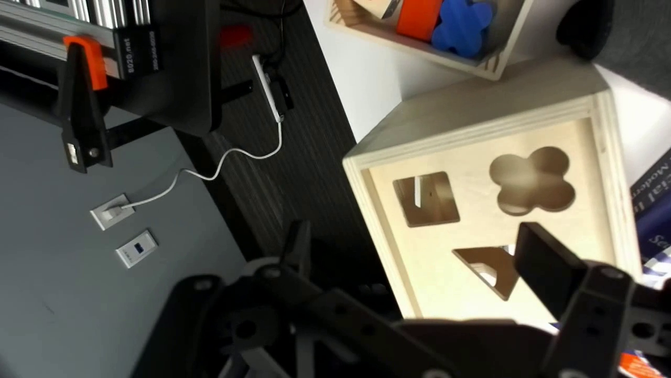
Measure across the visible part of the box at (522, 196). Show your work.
Real span ≈ 13.8 cm
Edge pixels: (375, 244), (622, 164)
Span in the image = √((622 - 375)² + (244 - 164)²) = 260 px
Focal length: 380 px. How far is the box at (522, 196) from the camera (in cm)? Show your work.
Distance from the camera = focal length × real span / span in the image = 380 × 13.8 / 260 = 20.2 cm
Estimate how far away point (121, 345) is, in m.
1.12
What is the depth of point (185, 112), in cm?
34.1
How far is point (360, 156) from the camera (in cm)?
22.8
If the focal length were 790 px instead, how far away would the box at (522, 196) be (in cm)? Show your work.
Distance from the camera = focal length × real span / span in the image = 790 × 13.8 / 260 = 41.9 cm
